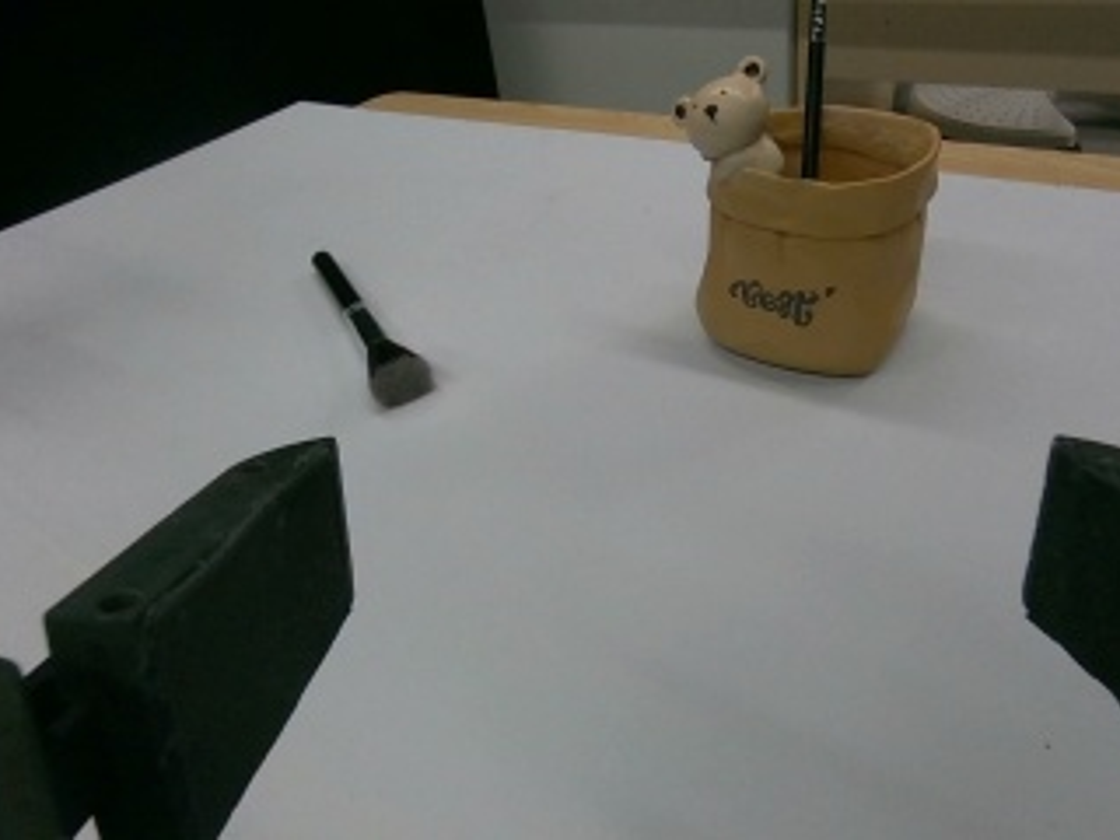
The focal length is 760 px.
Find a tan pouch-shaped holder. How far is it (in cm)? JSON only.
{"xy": [817, 243], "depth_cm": 24.9}
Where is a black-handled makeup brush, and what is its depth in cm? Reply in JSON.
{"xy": [369, 330], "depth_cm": 33.1}
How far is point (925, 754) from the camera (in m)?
0.174
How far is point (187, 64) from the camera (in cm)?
123.8
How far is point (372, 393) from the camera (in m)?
0.301
